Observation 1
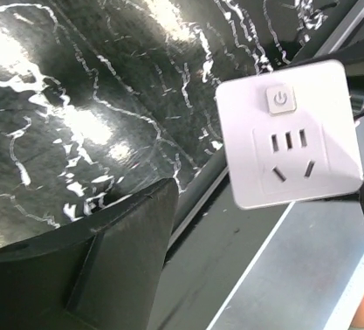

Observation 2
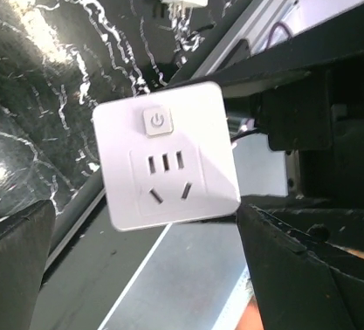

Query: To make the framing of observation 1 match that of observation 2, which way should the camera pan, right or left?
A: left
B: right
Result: B: right
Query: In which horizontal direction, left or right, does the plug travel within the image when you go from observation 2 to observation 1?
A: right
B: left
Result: A: right
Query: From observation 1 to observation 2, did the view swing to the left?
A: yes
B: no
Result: B: no
